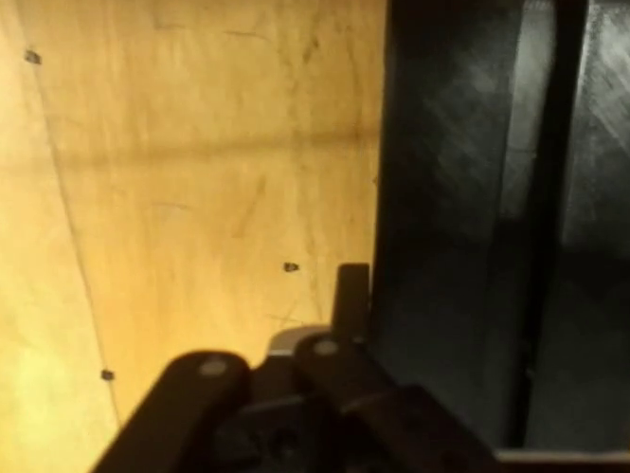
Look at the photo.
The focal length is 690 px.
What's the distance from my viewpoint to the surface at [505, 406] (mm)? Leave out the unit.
162
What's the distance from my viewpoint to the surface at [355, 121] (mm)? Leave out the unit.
243
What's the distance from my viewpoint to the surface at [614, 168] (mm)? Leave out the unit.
138
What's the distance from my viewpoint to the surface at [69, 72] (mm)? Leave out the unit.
235
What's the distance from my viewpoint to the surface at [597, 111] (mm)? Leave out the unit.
135
